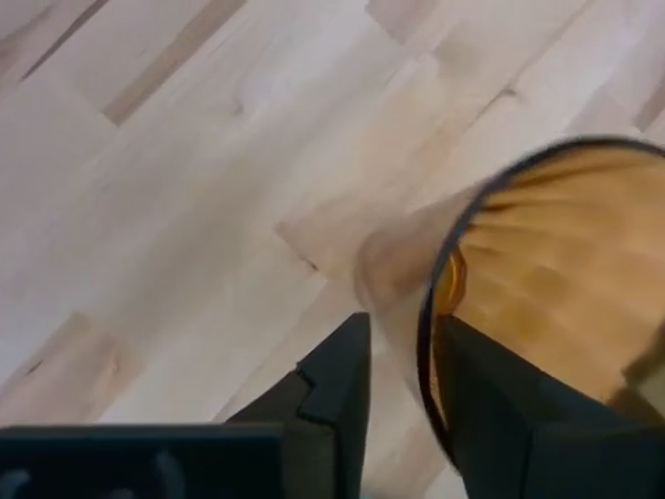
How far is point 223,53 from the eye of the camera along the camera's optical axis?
9.27 inches

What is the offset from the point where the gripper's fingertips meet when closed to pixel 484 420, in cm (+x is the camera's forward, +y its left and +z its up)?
(-3.8, -0.7, -0.8)

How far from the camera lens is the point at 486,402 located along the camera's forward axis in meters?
0.069

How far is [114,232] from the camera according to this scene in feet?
0.753

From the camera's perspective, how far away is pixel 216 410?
240 mm

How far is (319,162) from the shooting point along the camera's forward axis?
0.803 feet

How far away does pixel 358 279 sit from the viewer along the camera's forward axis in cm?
25.0

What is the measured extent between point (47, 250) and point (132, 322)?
52 millimetres

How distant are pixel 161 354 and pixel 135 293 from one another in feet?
0.111

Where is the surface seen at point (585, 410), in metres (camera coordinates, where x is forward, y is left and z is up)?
(0.059, -0.035, -0.022)

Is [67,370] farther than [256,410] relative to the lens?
Yes

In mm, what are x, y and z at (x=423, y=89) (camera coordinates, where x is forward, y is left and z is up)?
(253, -52, 91)

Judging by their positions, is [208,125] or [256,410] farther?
[208,125]

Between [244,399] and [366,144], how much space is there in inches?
6.03

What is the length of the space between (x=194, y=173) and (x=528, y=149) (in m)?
0.193

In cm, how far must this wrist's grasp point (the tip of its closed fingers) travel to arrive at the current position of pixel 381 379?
15.5

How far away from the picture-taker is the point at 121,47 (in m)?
0.228

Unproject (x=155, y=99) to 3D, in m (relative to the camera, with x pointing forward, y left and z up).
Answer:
(0.231, 0.088, 0.075)

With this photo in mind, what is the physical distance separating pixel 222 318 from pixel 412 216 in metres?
0.117

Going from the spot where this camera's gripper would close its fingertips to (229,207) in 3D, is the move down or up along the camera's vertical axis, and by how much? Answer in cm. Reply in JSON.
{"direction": "up", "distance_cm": 4.2}

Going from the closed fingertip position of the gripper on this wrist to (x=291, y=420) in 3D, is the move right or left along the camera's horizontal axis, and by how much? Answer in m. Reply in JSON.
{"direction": "left", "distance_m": 0.023}

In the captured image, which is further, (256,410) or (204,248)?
(204,248)

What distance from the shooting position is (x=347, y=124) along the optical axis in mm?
247

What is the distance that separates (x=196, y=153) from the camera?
0.770 ft

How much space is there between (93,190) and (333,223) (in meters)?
0.120
